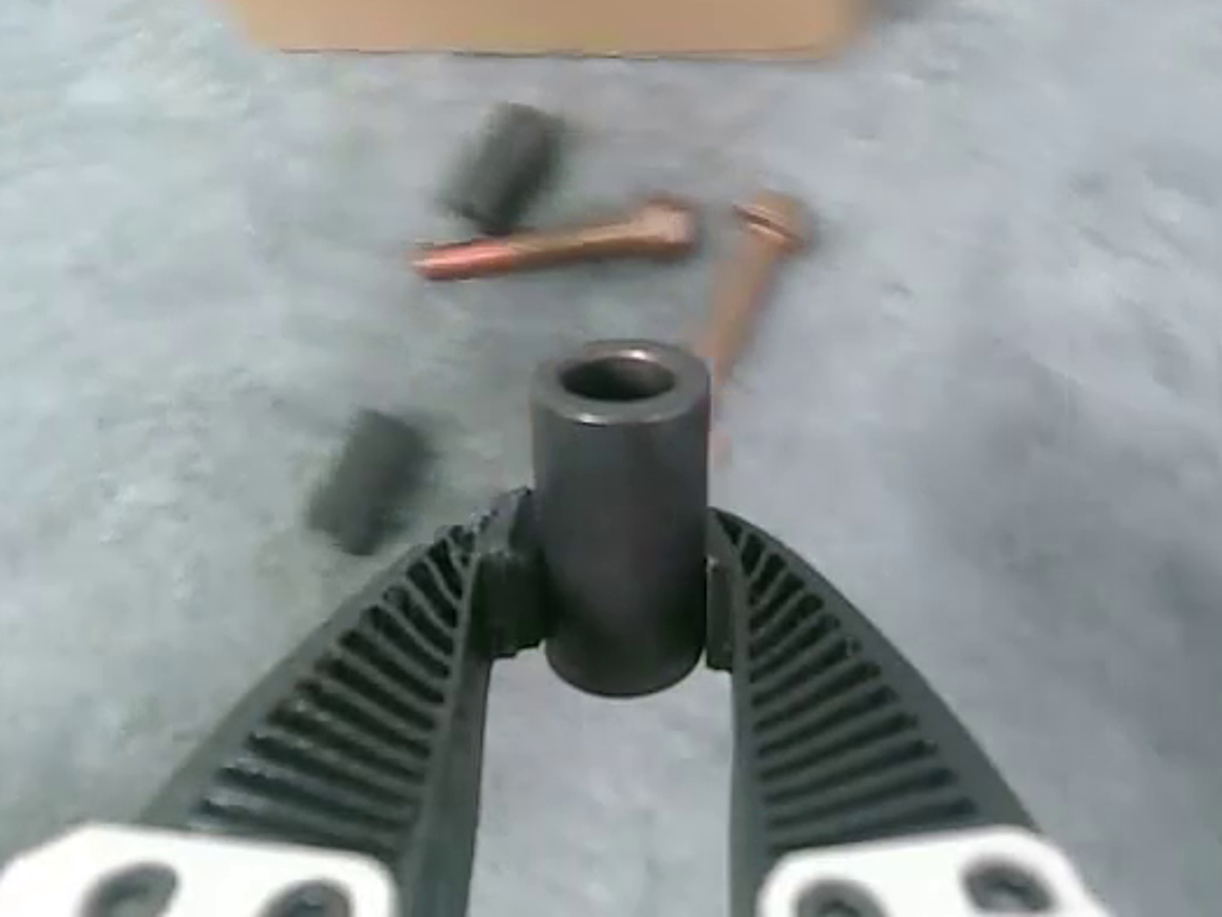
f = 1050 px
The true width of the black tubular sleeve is 0.020 meters.
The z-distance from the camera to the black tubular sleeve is 0.114 meters.
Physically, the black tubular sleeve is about 0.042 meters in length.
